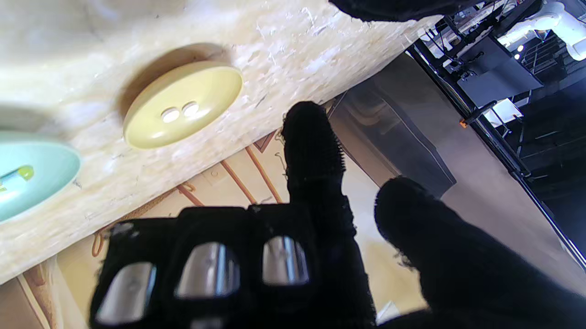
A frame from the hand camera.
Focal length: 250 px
(1) Give the depth of the spot at pixel x=368, y=234 relative to the camera. (Unit: cm)
Solution: 59.5 cm
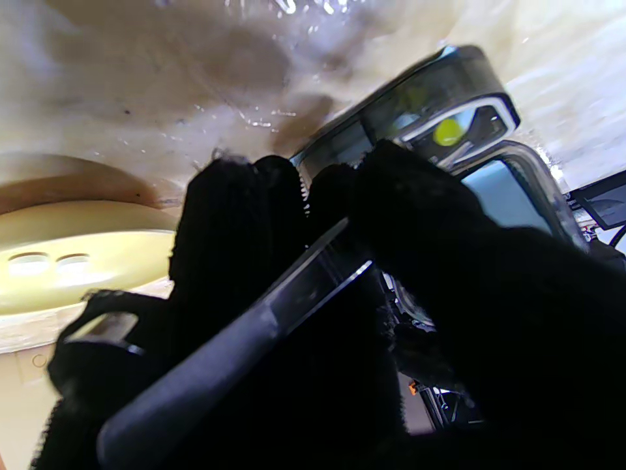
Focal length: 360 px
(2) Give the depth of the spot at pixel x=447, y=226 relative to the camera. (Unit: cm)
Solution: 7.1 cm
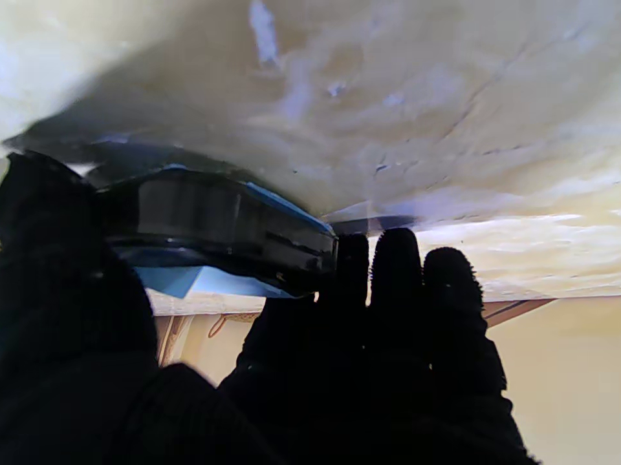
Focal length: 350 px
(3) Give the depth of the pill box at x=219, y=220 relative to the camera. (Unit: cm)
Solution: 8.3 cm
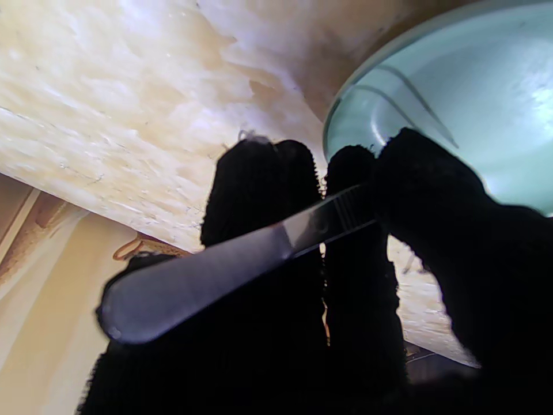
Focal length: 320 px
(4) Give the depth of the spot at pixel x=514, y=242 relative to the camera. (Unit: cm)
Solution: 5.4 cm
